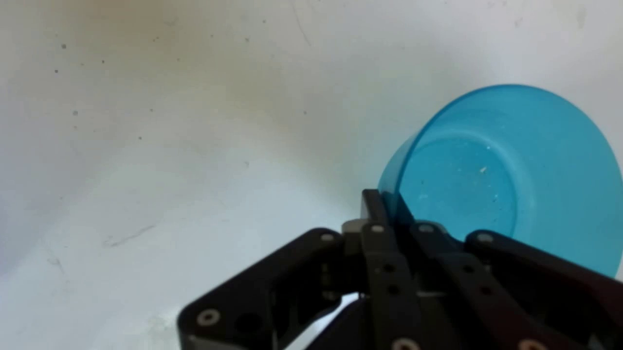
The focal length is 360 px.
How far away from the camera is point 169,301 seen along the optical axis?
0.693 ft

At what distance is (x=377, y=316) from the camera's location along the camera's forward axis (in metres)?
0.077

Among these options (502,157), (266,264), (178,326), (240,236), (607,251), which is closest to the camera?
(178,326)

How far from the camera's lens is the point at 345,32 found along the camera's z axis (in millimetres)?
223

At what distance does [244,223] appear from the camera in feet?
0.711

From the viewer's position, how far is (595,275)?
0.334 feet

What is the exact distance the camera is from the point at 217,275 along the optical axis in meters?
0.215

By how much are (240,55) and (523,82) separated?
7.33 inches

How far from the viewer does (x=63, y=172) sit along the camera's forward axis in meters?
0.202

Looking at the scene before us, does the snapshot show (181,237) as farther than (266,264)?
Yes

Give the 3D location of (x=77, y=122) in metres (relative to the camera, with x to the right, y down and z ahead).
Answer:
(-0.134, -0.031, 0.202)

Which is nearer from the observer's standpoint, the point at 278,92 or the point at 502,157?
the point at 502,157

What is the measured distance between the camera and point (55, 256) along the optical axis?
7.94 inches

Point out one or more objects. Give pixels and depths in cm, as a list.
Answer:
- translucent blue bowl (467, 180): 20.1 cm

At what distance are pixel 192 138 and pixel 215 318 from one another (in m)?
0.146

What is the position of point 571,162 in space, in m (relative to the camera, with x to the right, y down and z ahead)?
(0.122, -0.007, 0.170)

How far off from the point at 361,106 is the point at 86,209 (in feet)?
0.567

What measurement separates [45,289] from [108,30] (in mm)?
151
